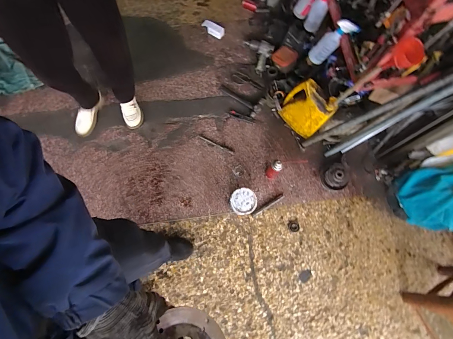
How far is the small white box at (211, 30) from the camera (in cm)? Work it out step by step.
Edges: (202, 23), (224, 35)
Physical size ≈ 15.2 cm
Size in the image = sqrt((224 - 202)^2 + (35 - 23)^2) = 25 px
Focal length ≈ 260 px
Depth = focal length * physical size / size in the image = 260 * 15.2 / 25 = 158.1 cm
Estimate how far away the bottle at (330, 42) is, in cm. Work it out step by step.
Edges: (309, 60), (353, 22)
Physical size ≈ 25.1 cm
Size in the image = sqrt((353 - 309)^2 + (60 - 22)^2) = 58 px
Depth = focal length * physical size / size in the image = 260 * 25.1 / 58 = 112.5 cm
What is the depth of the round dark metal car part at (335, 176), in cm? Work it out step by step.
Edges: (320, 176), (349, 176)
Physical size ≈ 14.5 cm
Size in the image = 349 - 320 = 29 px
Depth = focal length * physical size / size in the image = 260 * 14.5 / 29 = 130.0 cm
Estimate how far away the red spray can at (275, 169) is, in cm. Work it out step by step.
Edges: (281, 161), (266, 177)
Physical size ≈ 10.3 cm
Size in the image = sqrt((281 - 266)^2 + (177 - 161)^2) = 22 px
Depth = focal length * physical size / size in the image = 260 * 10.3 / 22 = 121.7 cm
